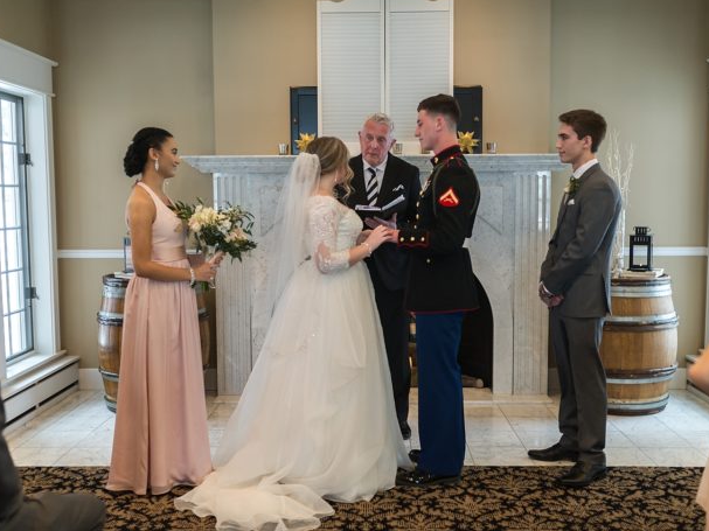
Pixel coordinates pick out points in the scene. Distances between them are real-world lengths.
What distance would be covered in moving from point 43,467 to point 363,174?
242 cm

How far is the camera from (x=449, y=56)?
17.3 feet

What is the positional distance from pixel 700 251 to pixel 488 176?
5.80 ft

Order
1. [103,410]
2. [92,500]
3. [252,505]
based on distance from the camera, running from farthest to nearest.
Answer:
1. [103,410]
2. [252,505]
3. [92,500]

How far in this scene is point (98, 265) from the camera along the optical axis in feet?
18.8

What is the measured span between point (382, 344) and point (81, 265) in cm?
307

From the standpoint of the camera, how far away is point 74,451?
4339 mm

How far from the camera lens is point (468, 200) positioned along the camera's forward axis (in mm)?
3495

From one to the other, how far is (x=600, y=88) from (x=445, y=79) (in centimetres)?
123

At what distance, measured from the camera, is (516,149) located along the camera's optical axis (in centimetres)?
542

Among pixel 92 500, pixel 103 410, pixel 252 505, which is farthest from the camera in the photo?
pixel 103 410

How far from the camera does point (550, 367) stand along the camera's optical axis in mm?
5689

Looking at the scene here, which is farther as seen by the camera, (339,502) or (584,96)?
(584,96)

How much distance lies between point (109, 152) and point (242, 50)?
128cm

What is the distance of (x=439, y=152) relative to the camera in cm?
357

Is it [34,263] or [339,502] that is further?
[34,263]

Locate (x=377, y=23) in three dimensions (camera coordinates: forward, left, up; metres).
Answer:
(5.25, -0.17, 1.71)

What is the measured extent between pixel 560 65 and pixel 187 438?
3821mm

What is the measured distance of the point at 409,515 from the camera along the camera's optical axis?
10.9ft

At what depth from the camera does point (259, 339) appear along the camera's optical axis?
5.39 meters

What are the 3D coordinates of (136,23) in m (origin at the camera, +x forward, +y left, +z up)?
(5.60, 1.65, 1.82)

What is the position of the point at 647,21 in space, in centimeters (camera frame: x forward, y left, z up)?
(549, -218, 181)

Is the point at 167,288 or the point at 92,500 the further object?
the point at 167,288
